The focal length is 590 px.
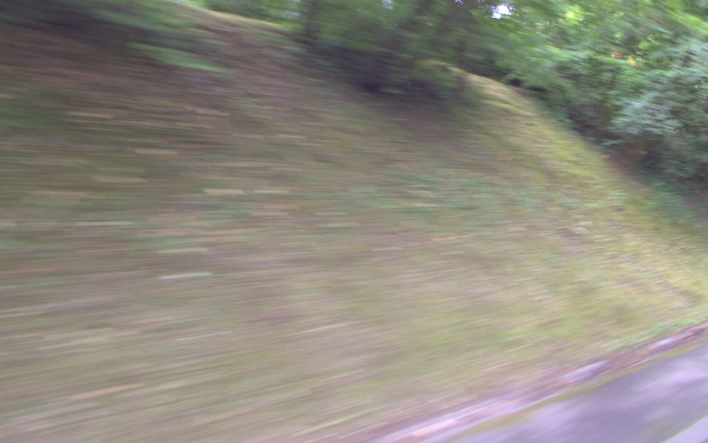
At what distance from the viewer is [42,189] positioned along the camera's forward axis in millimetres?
4336

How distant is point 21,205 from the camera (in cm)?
411

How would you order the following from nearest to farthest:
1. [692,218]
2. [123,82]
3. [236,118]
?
[123,82]
[236,118]
[692,218]

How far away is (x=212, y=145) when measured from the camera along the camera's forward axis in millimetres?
5808

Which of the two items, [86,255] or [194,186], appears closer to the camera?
[86,255]

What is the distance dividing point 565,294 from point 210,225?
3.73 m

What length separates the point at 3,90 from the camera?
5086 millimetres

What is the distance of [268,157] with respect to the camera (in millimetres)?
6070

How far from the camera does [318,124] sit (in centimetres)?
722

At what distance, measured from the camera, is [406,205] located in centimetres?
645

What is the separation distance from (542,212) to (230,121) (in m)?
4.33

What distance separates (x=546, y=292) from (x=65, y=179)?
4601 millimetres

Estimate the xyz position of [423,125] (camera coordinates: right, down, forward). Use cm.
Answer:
(105, -140, 887)

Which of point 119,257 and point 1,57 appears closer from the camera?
point 119,257

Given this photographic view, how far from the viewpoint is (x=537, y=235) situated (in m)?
7.32

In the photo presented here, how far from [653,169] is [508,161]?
5.51 meters

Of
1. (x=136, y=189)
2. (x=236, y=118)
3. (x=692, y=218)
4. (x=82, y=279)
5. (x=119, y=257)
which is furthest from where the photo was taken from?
(x=692, y=218)

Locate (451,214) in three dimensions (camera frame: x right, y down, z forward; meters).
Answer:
(1.12, -0.07, 6.71)

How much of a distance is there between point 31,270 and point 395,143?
4.97m

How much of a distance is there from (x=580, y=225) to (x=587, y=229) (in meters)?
0.13

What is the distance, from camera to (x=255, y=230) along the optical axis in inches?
196

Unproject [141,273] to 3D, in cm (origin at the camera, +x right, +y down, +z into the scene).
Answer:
(-145, 34, 404)

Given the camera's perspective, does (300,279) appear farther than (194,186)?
No
